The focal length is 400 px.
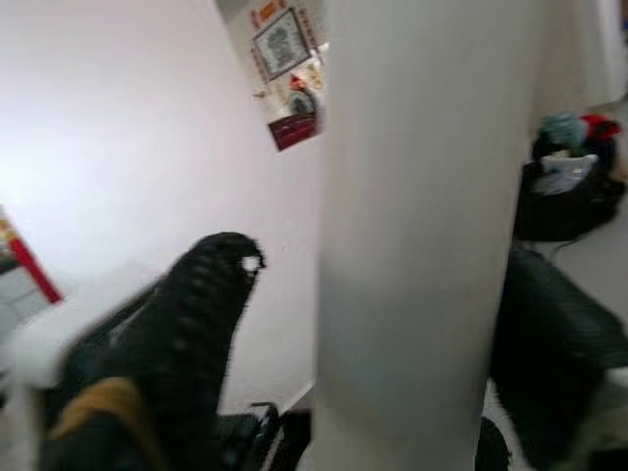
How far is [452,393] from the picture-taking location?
7.2cm

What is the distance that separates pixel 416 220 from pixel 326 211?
1.6 cm

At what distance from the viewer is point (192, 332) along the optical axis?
0.237 ft

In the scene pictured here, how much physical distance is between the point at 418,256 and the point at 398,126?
0.83 inches

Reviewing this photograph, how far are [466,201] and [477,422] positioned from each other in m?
0.044

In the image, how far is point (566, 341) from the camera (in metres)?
0.062

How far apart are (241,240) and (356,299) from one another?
3.7cm

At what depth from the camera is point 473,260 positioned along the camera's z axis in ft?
0.214

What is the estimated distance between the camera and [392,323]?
0.069m

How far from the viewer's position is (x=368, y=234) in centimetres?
6.6

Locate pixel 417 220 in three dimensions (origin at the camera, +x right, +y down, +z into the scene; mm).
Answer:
(16, -2, 64)

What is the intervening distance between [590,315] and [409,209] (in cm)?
3.3

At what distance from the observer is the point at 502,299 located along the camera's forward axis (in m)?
0.076

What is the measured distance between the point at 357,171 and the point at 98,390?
0.179ft

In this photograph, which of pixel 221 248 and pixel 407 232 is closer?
pixel 407 232

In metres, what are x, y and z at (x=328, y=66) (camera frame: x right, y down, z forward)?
(0.002, -0.026, 0.064)

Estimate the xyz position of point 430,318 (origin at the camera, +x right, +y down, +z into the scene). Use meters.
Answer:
(0.020, 0.015, 0.068)

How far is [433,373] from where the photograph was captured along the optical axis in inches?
2.77

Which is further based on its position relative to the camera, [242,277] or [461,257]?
[242,277]

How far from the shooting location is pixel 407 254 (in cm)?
6.5
